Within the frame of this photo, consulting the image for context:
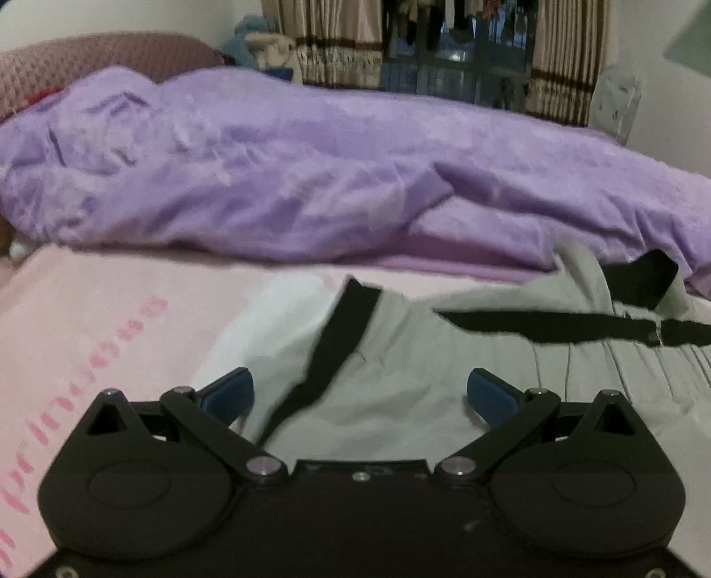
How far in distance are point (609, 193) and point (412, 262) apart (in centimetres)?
26.2

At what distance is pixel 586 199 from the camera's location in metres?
0.283

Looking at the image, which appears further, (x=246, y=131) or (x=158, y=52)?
(x=158, y=52)

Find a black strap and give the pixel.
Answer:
[329,355]

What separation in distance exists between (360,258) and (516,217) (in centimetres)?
14.8

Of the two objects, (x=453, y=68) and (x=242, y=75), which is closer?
(x=242, y=75)

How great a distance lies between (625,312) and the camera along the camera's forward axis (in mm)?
202

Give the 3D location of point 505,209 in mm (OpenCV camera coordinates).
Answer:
(135, -76, 283)

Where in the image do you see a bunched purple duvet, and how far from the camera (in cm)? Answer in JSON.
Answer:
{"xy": [310, 177], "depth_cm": 28.8}

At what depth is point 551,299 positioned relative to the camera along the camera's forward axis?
19.3 cm

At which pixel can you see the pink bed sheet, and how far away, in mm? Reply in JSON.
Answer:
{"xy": [110, 320], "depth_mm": 209}

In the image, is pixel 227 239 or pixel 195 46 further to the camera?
pixel 195 46

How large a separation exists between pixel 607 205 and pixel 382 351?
307mm

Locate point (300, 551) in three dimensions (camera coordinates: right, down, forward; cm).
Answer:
(-0.9, 3.9, 3.8)

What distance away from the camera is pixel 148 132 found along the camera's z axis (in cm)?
41.7

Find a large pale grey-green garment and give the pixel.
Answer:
(400, 379)

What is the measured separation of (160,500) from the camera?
42 mm

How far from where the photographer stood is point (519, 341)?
0.179 m

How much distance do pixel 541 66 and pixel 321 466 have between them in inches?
97.10

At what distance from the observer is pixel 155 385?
17.0cm

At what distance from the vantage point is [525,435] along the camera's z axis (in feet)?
0.223
